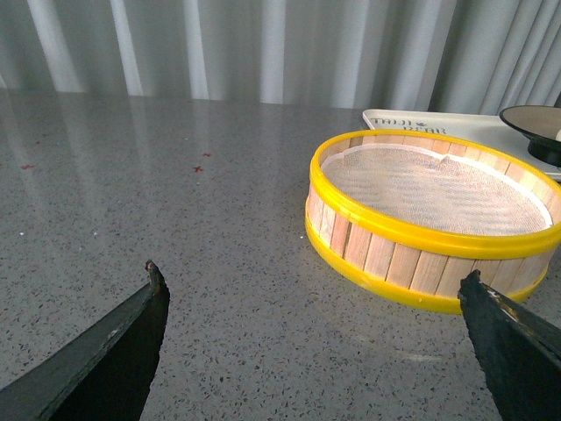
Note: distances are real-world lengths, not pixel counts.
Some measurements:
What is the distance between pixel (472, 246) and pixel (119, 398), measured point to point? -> roughly 223 mm
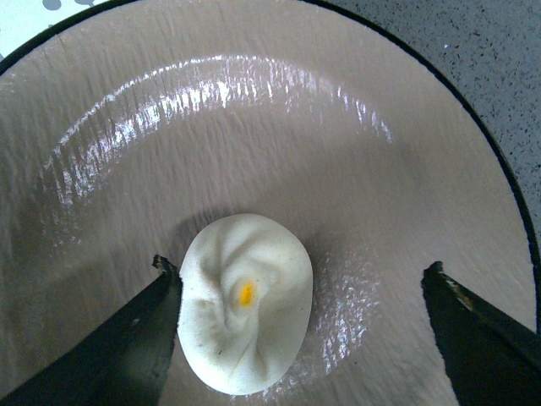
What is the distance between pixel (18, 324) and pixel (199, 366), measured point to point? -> roughly 59 mm
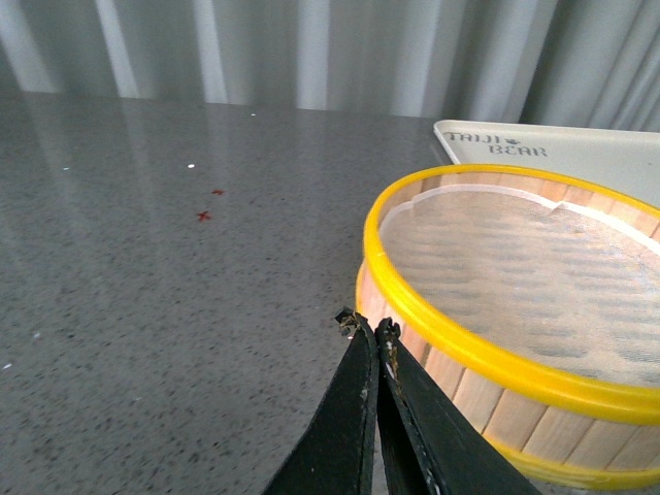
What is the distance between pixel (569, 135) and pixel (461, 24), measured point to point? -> roughly 234 mm
